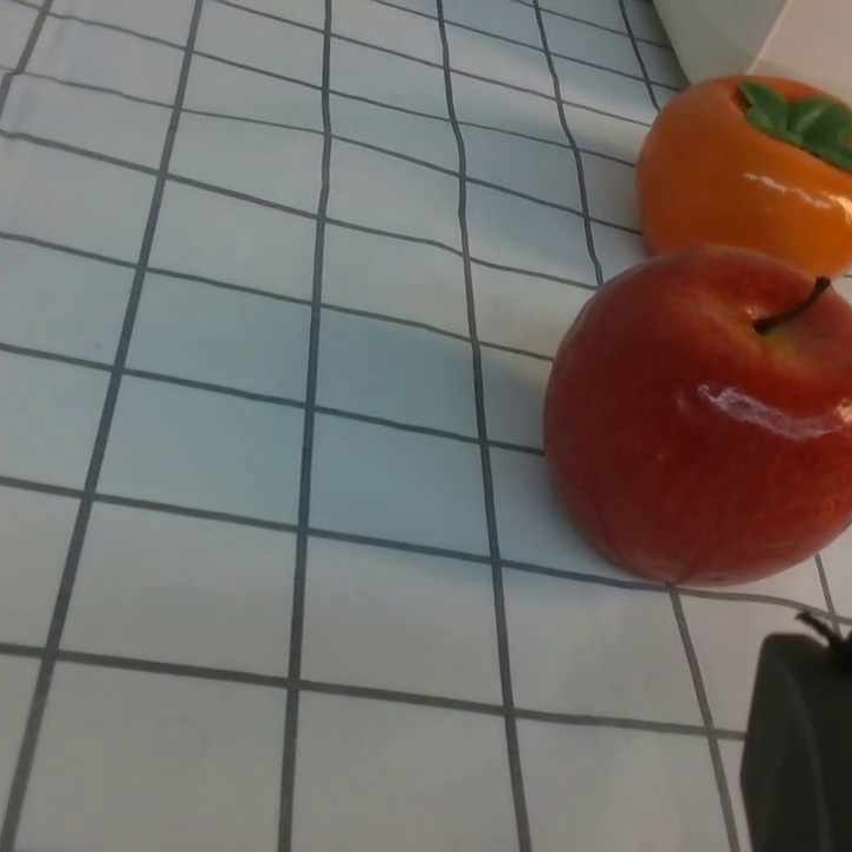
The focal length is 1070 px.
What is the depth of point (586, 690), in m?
0.240
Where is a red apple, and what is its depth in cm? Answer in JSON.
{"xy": [718, 412], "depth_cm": 21.8}
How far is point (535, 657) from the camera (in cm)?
24.0
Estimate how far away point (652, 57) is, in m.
0.475
